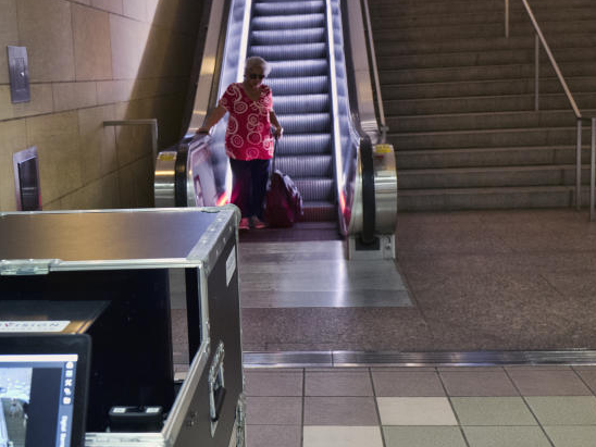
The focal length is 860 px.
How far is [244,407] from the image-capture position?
2253 millimetres

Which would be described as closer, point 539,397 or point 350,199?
point 539,397

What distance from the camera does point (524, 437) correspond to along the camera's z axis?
330 cm

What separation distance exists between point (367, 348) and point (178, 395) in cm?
288

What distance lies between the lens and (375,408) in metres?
3.58

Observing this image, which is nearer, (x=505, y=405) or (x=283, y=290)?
(x=505, y=405)

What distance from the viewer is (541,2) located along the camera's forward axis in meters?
10.1

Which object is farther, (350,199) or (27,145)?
(350,199)

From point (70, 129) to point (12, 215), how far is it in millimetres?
3501

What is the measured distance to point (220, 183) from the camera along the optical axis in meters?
7.67

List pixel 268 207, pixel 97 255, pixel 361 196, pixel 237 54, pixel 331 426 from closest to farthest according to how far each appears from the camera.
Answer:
pixel 97 255, pixel 331 426, pixel 361 196, pixel 268 207, pixel 237 54

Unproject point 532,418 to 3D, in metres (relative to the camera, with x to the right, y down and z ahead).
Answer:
(0.91, 0.76, 3.46)

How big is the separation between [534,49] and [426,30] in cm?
124

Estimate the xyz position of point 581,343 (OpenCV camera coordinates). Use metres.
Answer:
(1.36, 0.58, 4.27)

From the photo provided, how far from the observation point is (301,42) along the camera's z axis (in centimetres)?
949

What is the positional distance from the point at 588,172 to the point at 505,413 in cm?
474

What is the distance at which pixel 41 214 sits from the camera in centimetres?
219

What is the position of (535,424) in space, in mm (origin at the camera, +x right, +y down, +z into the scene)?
(912, 773, 3403)

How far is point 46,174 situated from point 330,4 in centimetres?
509

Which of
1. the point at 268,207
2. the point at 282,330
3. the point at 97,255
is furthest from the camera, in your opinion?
the point at 268,207

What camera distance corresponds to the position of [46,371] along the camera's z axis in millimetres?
1220

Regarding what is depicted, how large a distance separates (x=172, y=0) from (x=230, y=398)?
25.4ft

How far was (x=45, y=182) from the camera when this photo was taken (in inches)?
201
